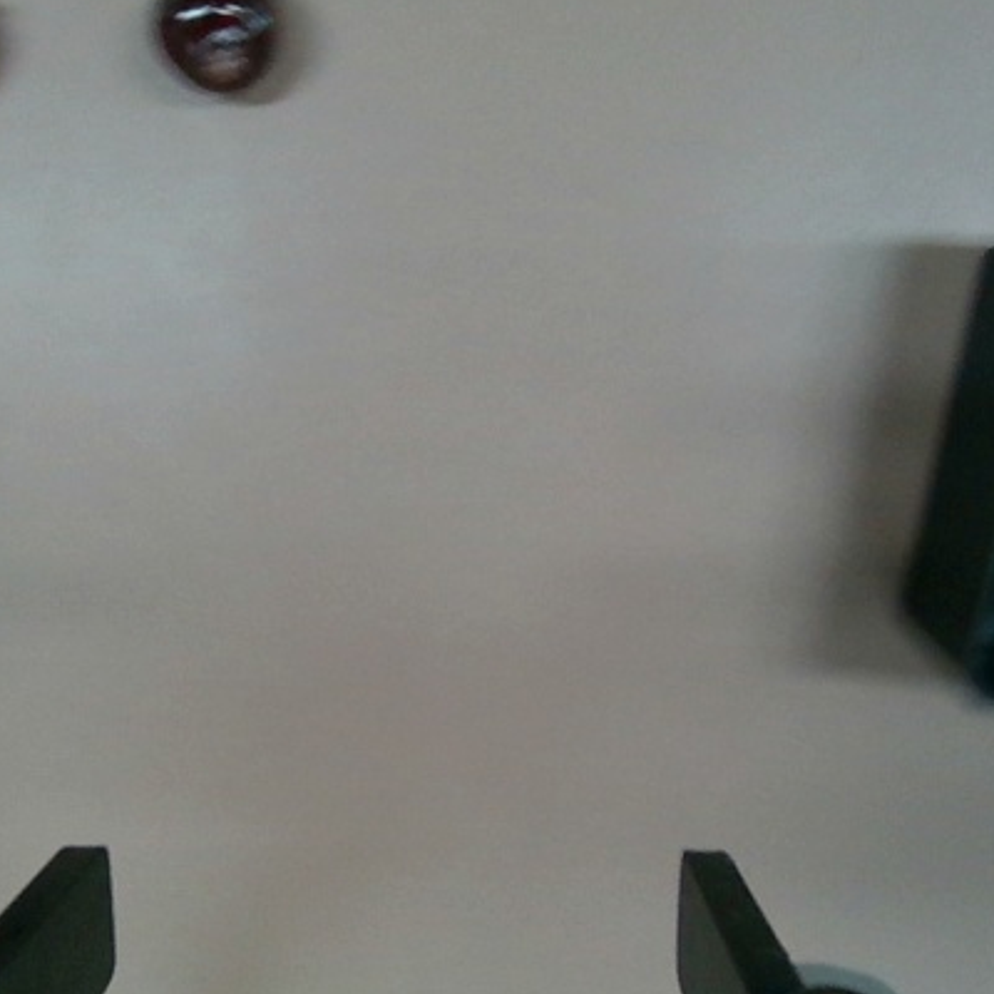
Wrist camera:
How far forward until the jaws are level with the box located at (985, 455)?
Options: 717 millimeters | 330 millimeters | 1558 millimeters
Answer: 330 millimeters
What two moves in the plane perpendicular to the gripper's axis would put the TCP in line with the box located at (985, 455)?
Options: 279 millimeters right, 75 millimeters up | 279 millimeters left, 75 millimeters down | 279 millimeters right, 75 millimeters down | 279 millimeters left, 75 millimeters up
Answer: 279 millimeters right, 75 millimeters up
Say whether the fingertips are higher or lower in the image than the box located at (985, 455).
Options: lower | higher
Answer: lower
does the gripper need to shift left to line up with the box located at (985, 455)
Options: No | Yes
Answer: No
